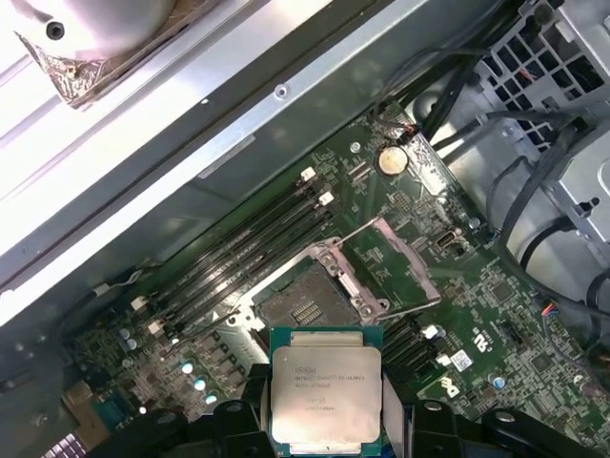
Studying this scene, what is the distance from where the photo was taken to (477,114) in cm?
28.8

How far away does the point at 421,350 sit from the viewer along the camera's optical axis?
270 millimetres

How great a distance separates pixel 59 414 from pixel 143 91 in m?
0.24

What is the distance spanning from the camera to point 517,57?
23.6cm

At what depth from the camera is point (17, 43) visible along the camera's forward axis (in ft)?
0.96

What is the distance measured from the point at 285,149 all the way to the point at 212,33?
14.4cm

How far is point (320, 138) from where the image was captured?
267mm

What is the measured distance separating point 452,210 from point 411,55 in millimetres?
111

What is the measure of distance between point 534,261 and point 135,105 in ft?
1.10

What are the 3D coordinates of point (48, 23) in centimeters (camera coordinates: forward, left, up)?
(25.6, 17.5, 14.4)

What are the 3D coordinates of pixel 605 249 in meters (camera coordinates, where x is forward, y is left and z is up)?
(0.282, -0.229, -0.011)

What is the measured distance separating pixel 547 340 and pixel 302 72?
26.5 centimetres

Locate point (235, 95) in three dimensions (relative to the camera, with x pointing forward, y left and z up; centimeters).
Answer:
(12.3, 2.2, 4.5)

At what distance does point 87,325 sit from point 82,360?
26mm

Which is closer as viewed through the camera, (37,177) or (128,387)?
(128,387)

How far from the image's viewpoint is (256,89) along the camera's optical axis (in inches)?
4.86

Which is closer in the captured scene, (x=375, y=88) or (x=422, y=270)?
(x=375, y=88)

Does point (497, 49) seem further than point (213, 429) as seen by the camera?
Yes

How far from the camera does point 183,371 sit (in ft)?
0.89

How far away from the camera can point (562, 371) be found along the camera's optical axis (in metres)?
0.27

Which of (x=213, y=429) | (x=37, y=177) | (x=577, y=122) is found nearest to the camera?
(x=213, y=429)

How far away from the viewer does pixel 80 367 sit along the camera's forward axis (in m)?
0.28

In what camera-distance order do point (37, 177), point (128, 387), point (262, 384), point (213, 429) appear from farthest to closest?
1. point (37, 177)
2. point (128, 387)
3. point (262, 384)
4. point (213, 429)
